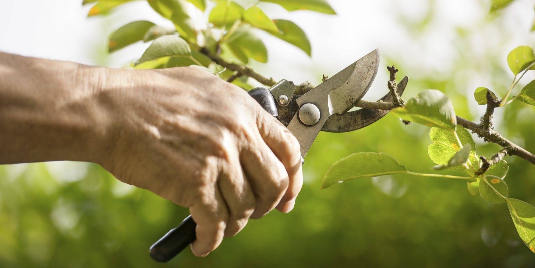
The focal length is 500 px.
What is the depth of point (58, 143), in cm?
27.3
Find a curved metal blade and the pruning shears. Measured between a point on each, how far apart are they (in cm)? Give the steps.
Curved metal blade: pixel (335, 96), depth ≈ 34.0 cm
Pruning shears: pixel (304, 124), depth ≈ 34.4 cm
Difference across the image ≈ 2.8 cm
Depth difference = 34.4 - 34.0 = 0.4 cm
Distance = √(difference across the image² + depth difference²) = √(2.8² + 0.4²) = 2.8 cm
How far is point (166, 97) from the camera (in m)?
0.287
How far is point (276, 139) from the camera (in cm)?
30.6
